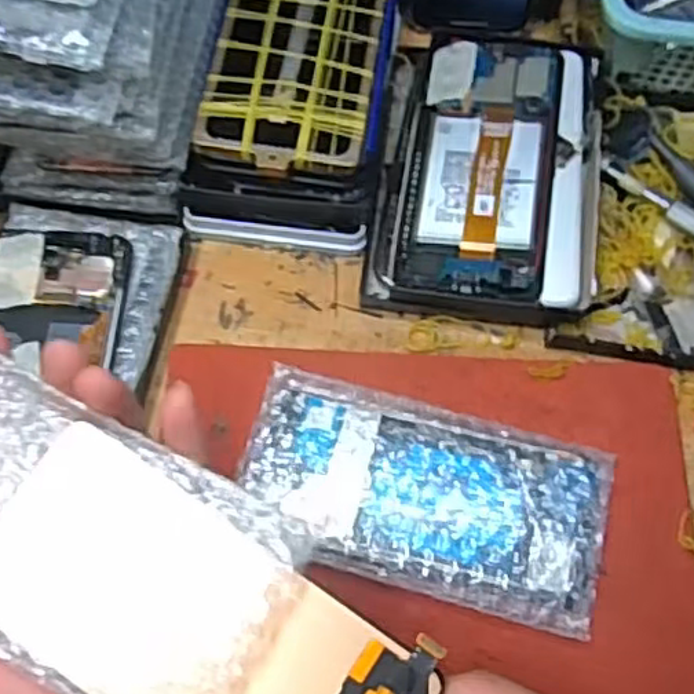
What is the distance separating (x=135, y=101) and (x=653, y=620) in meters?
0.324

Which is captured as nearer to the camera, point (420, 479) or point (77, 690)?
point (77, 690)

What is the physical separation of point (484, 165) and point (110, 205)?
19.6cm

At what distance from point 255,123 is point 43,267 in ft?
0.417

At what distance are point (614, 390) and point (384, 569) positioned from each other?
0.147 m

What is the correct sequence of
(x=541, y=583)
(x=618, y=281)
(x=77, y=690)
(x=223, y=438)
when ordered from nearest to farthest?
(x=77, y=690) < (x=541, y=583) < (x=223, y=438) < (x=618, y=281)

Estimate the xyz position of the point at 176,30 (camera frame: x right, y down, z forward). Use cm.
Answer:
(-8.2, -15.2, 40.9)

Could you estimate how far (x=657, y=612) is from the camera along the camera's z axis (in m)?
0.358

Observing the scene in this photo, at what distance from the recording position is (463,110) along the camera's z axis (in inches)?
17.79

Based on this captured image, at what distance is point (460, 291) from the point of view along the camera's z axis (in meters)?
0.409

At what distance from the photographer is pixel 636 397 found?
406 mm

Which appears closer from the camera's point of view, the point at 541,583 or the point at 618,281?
the point at 541,583

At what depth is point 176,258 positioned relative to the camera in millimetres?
430

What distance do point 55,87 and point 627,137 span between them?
0.294 meters

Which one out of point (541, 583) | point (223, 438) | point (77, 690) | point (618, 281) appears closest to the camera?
point (77, 690)

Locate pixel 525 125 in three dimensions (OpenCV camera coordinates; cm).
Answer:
(9.3, -11.4, 43.8)

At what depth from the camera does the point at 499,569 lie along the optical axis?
35.4 cm

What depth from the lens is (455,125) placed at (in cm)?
44.5

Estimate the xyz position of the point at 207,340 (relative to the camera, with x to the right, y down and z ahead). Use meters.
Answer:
(-0.071, -0.003, 0.425)

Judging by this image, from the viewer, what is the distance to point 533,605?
0.351m

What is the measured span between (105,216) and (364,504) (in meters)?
0.208

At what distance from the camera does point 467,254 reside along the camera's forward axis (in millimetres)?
414

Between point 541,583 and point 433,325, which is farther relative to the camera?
point 433,325
